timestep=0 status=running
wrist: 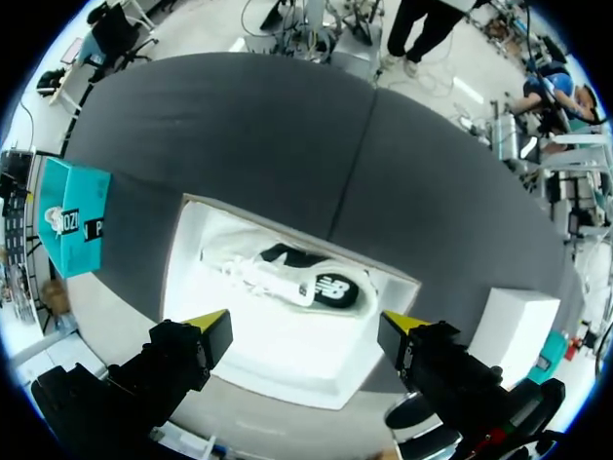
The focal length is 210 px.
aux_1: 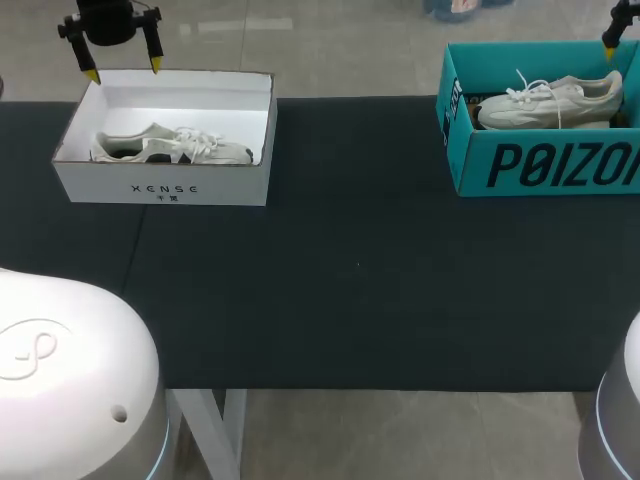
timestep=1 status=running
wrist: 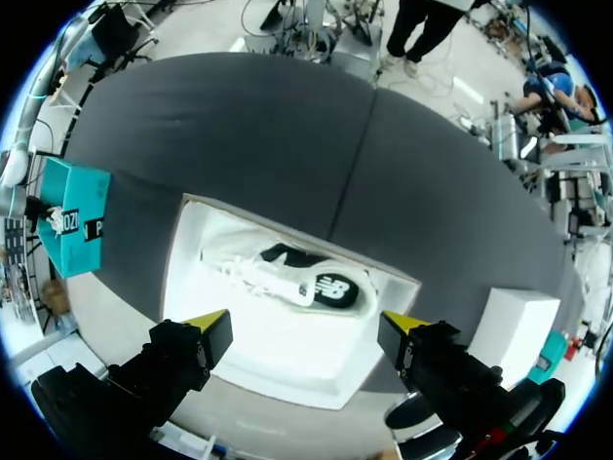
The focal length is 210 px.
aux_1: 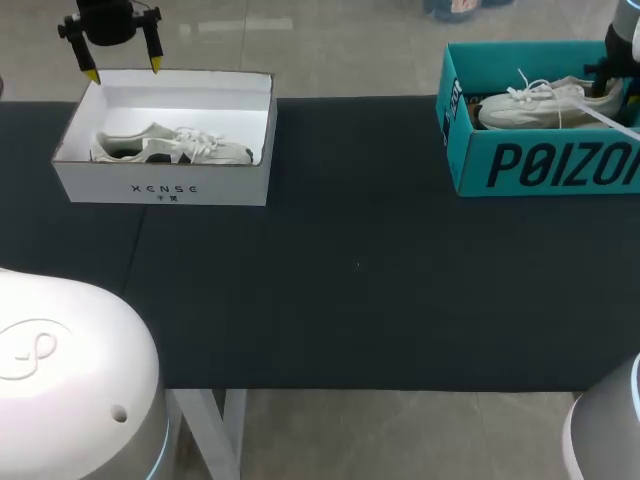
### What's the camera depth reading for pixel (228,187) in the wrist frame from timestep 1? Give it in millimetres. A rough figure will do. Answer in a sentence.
Its depth is about 361 millimeters.

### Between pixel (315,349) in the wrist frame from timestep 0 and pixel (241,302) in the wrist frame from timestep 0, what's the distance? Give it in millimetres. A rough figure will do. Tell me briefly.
Looks like 178 millimeters.

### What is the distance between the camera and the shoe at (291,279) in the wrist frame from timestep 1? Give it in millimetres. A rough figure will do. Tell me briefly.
About 275 millimeters from the camera.

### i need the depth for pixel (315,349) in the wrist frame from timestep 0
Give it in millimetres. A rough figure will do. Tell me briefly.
About 370 millimeters from the camera.

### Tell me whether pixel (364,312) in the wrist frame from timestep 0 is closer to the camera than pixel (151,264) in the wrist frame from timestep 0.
Yes

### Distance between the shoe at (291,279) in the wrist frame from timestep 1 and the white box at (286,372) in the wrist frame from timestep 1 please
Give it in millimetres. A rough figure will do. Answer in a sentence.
It comes to 253 millimeters.

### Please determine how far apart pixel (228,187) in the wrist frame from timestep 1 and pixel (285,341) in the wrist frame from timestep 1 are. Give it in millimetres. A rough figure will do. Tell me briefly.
Roughly 321 millimeters.

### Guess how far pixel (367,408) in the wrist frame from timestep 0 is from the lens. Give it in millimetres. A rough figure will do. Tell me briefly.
Somewhere near 382 millimeters.

